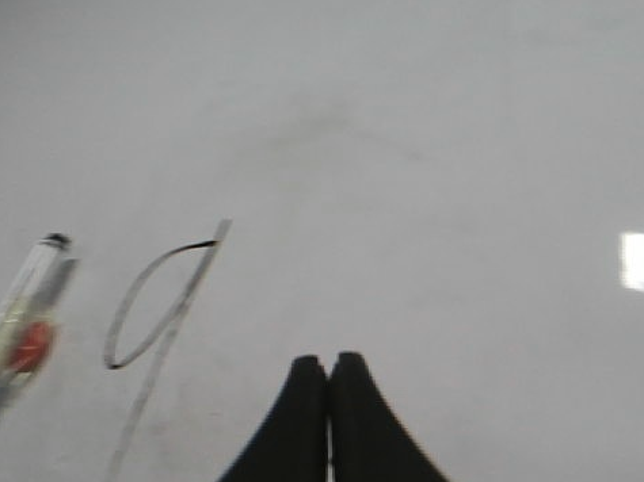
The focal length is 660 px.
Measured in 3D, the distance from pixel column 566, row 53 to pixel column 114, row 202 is 0.287 m.
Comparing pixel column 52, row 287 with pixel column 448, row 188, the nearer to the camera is pixel column 448, row 188.
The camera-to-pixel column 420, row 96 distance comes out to 0.346 m.
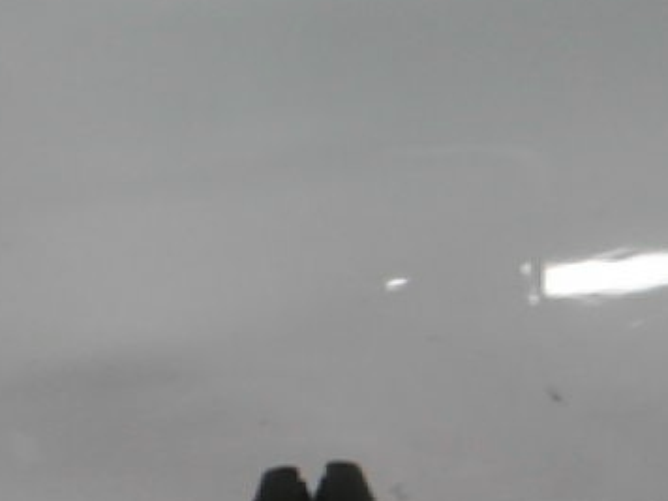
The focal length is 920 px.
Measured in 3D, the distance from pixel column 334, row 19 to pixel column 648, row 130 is 0.069 m.
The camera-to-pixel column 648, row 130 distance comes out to 0.189 m.
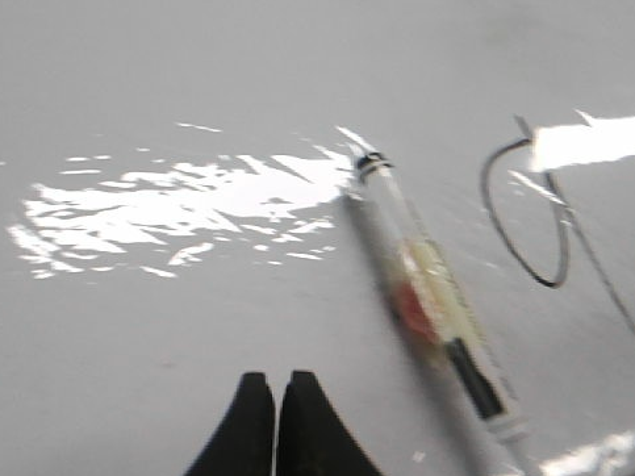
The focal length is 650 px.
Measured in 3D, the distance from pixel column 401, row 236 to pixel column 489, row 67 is 0.136 m.
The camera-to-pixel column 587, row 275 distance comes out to 0.293 m.
